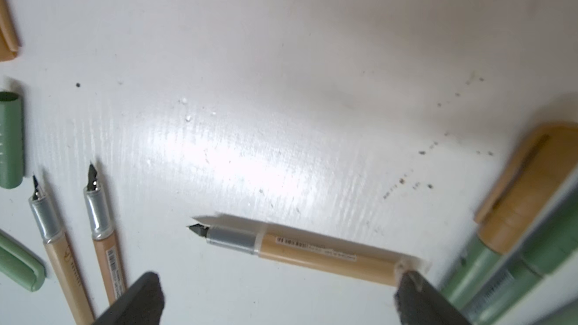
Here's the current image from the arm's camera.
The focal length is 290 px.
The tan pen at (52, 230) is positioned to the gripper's left.
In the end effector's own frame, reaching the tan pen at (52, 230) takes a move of 14.5 cm to the left, 5.6 cm down and 7.9 cm forward.
